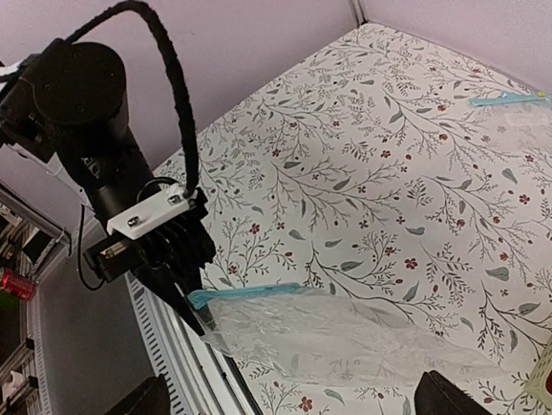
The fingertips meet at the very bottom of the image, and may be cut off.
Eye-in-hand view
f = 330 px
Question: Do I correct left or right to get aligned with the cream perforated basket near (544, 365)?
(a) right (b) left
Answer: (a) right

Question: how much distance between gripper fingers and the light blue zipper near (201, 296)
(a) 15.4 cm (b) 2.7 cm (c) 8.6 cm (d) 4.8 cm
Answer: (a) 15.4 cm

Question: Check the wrist cam and decide if the hand goes up or down to aim at the cream perforated basket near (544, 365).
(a) down (b) up
Answer: (a) down

Question: Suppose you drive the end effector forward by 6 cm. Would you still come up short of the cream perforated basket near (544, 365)?
(a) No (b) Yes
Answer: (b) Yes

